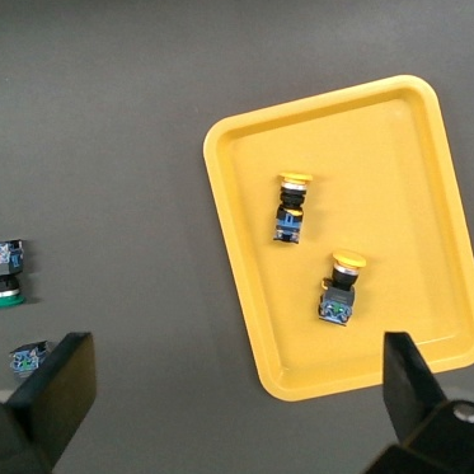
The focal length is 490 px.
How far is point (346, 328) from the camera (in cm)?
58.5
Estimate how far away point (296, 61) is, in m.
0.576
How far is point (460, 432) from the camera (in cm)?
9.8
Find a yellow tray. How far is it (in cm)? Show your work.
Position in the image: (383, 200)
Edge pixels: (313, 97), (379, 383)
Span in the image = √((379 - 313)² + (383 - 97)²) = 294 px
True span ≈ 33.3 cm
Distance = focal length · true span / span in the image = 490 · 33.3 / 294 = 55.5 cm
